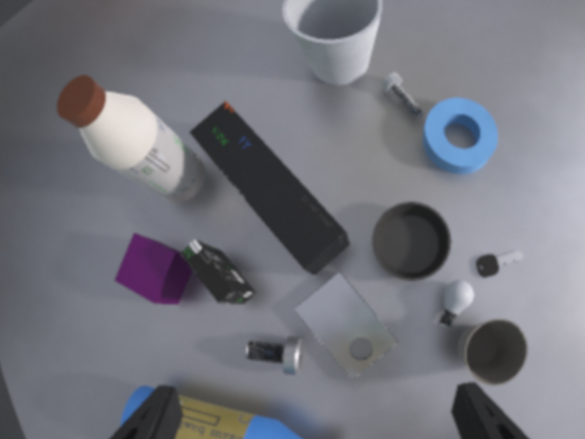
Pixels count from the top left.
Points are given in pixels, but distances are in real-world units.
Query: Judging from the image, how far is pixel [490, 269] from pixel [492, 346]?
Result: roughly 6 cm
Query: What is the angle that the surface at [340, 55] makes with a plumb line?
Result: roughly 8°
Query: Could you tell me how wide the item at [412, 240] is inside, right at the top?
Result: roughly 6 cm
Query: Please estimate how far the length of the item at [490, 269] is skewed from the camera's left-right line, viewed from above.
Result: roughly 12°
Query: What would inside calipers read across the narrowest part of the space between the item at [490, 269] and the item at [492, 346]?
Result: roughly 4 cm
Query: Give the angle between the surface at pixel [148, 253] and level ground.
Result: roughly 0°
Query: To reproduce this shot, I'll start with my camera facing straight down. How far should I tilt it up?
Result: roughly 16°
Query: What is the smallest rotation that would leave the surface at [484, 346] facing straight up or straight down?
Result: roughly 0°
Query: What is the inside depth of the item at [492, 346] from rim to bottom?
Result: roughly 5 cm
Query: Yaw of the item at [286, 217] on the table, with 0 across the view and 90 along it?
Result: roughly 50°
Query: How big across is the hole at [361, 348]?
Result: roughly 2 cm
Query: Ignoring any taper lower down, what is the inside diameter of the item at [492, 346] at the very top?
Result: roughly 4 cm
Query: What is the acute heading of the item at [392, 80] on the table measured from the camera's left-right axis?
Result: roughly 56°
